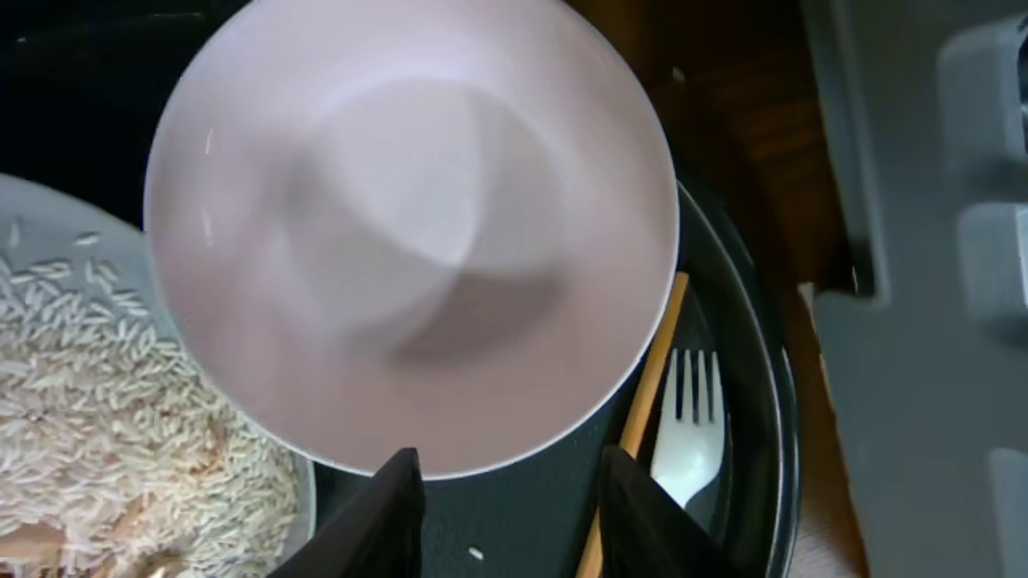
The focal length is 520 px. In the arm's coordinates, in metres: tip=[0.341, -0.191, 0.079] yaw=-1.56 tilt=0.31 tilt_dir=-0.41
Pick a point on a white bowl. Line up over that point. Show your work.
White bowl: pixel (408, 241)
Going straight down, the gripper lands at: (483, 364)
Gap right in the picture ≈ -0.022 m
Gap up in the picture ≈ 0.036 m
Picture right, in the arm's axes = (cos(yaw), sin(yaw)) = (cos(-1.56), sin(-1.56)) = (0.011, -1.000)
Picture up, in the arm's axes = (-sin(yaw), cos(yaw)) = (1.000, 0.011)
Move = gap right × picture right + gap up × picture up = -0.022 × (0.011, -1.000) + 0.036 × (1.000, 0.011) = (0.036, 0.022) m
New position = tip + move = (0.341, -0.191) + (0.036, 0.022) = (0.377, -0.169) m
Distance to move = √(0.036² + 0.022²) = 0.042 m
Lined up before the move (within 0.02 m)? 0.042 ≥ 0.02, so no
